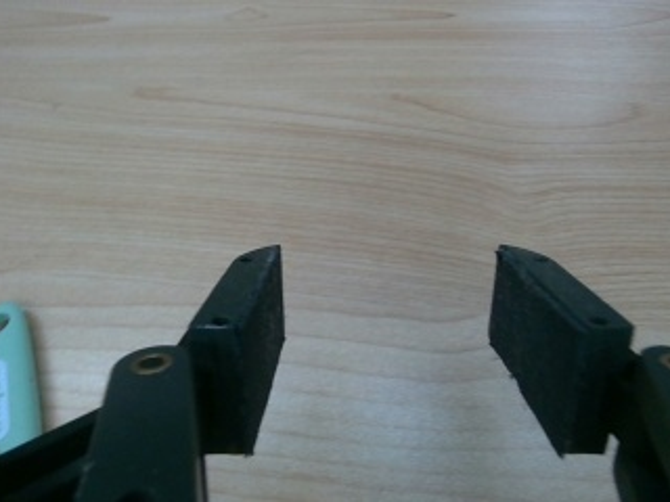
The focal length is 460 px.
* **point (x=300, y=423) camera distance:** 13.0cm.
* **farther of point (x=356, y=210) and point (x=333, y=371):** Point (x=356, y=210).
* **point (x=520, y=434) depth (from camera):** 12.2cm.
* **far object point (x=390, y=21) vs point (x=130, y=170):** Point (x=390, y=21).
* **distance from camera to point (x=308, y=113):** 19.1cm.
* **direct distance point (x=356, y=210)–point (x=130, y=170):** 9.4cm.
